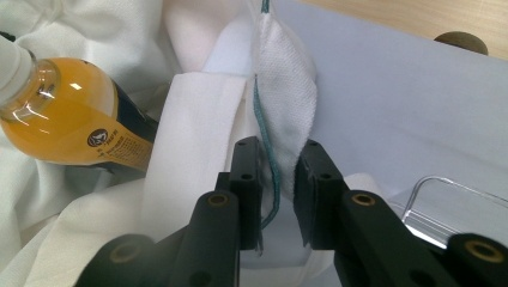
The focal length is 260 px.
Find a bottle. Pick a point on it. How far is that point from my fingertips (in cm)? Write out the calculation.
Where the fingertips would meet: at (274, 163), depth: about 11.2 cm
Bottle: at (66, 114), depth: about 12.6 cm
Forward = object depth - fingertip depth = 12.6 - 11.2 = 1.4 cm
Right of the fingertips: about -10.0 cm
Down from the fingertips: about -2.3 cm
Straight-line distance = sqrt(forward^2 + right^2 + down^2) = sqrt(1.4^2 + (-10.0)^2 + (-2.3)^2) = 10.4 cm
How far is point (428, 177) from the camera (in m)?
0.207
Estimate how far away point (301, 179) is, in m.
0.092
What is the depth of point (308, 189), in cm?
8.3
